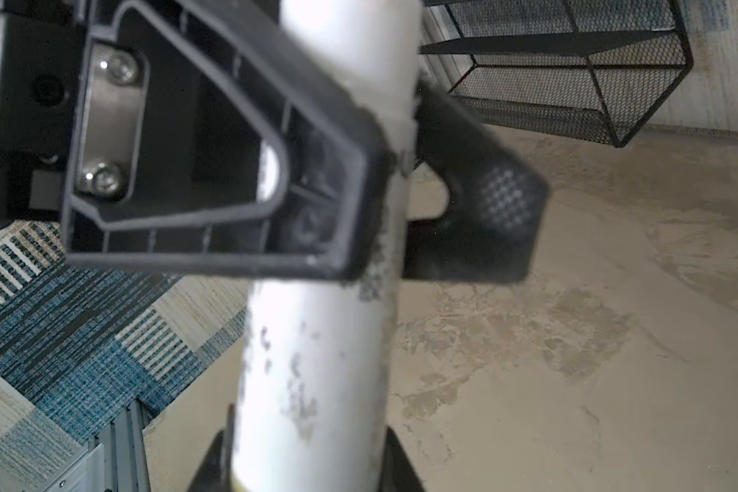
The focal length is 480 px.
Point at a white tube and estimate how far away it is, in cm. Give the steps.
Pixel: (318, 329)
Edges: (256, 281), (396, 296)
Apparent size = √((396 - 256)² + (296 - 281)²) = 141 px
Actual size ≈ 2.1 cm
Distance from the camera = focal length · actual size / apparent size = 480 · 2.1 / 141 = 7.1 cm
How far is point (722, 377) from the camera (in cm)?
34.8
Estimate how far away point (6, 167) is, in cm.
10.9
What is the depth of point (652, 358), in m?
0.39
